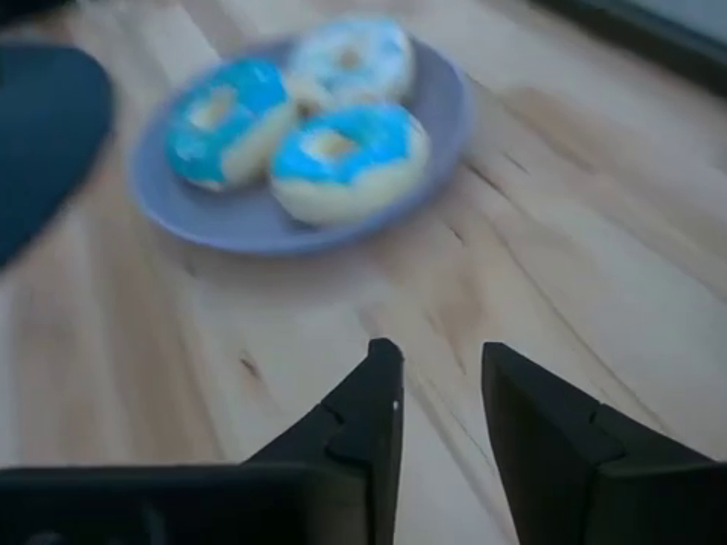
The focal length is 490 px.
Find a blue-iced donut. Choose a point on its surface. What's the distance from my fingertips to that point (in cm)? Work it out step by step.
Where the fingertips would meet: at (443, 362), depth ≈ 10.9 cm
Blue-iced donut: at (352, 159), depth ≈ 22.8 cm
Ahead = object depth - fingertip depth = 22.8 - 10.9 = 11.9 cm
Right of the fingertips ≈ -3.0 cm
Down from the fingertips ≈ -7.3 cm
Total distance = sqrt(ahead^2 + right^2 + down^2) = sqrt(11.9^2 + (-3.0)^2 + (-7.3)^2) = 14.3 cm
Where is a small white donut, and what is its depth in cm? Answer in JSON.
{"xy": [352, 59], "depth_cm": 29.2}
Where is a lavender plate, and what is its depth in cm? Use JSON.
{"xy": [237, 221], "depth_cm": 26.4}
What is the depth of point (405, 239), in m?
0.249
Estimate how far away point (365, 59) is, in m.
0.288
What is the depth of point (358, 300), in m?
0.230
